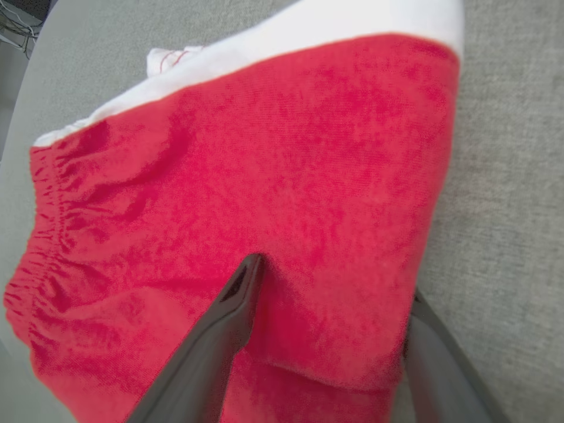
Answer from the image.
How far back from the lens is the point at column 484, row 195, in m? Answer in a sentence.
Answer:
The point at column 484, row 195 is at a depth of 0.079 m.
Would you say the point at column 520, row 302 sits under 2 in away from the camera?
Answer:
no
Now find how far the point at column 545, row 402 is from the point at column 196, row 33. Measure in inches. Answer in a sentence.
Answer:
The distance separating the point at column 196, row 33 and the point at column 545, row 402 is roughly 9.1 in.
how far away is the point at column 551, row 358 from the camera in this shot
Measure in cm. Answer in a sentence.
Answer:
Relative to the camera, the point at column 551, row 358 sits at a depth of 6.4 cm.
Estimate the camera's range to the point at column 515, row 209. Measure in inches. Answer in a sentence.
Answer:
The range from the camera to the point at column 515, row 209 is 2.9 in.
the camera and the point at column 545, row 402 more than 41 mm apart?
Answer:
yes
